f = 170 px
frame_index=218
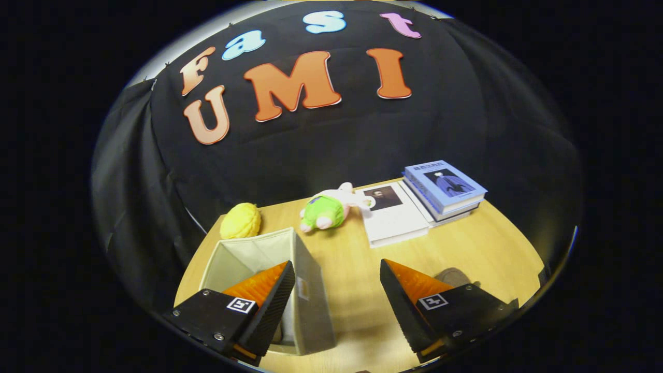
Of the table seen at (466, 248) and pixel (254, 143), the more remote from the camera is pixel (254, 143).
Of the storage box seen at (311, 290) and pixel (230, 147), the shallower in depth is the storage box seen at (311, 290).
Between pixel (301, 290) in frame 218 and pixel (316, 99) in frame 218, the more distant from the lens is pixel (316, 99) in frame 218.
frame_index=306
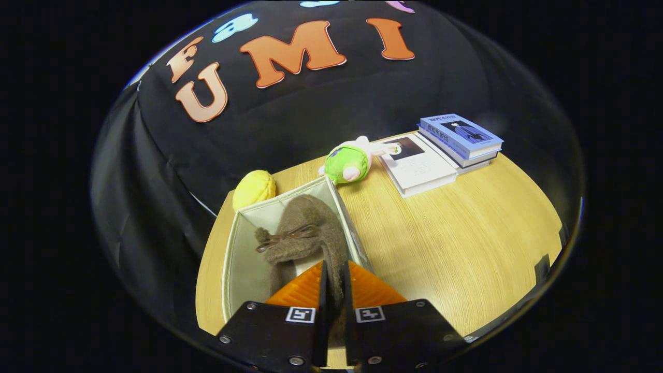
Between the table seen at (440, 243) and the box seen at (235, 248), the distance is 368 millimeters.
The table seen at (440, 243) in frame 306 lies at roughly 279 millimeters from the camera.
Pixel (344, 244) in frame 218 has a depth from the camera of 441 millimeters.
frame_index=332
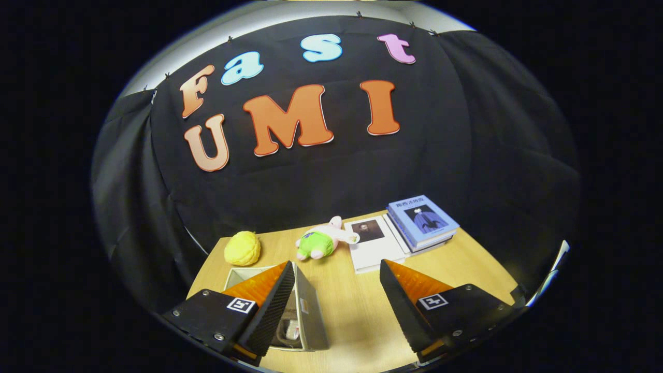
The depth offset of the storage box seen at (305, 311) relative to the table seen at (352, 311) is -86 millimeters.
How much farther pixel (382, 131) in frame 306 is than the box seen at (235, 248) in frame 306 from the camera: 487 millimeters.
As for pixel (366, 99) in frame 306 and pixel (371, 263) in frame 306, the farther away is pixel (366, 99) in frame 306.
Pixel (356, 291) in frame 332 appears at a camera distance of 406 millimeters.
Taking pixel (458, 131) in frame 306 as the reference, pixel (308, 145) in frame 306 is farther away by 360 millimeters.
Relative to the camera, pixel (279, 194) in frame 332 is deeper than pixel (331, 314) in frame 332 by 461 millimeters.
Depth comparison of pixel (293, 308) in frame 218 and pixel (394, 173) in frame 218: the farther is pixel (394, 173) in frame 218.
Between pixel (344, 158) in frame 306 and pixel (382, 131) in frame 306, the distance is 413 millimeters.
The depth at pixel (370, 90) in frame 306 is 561 millimeters.
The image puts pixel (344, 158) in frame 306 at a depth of 412 millimeters.
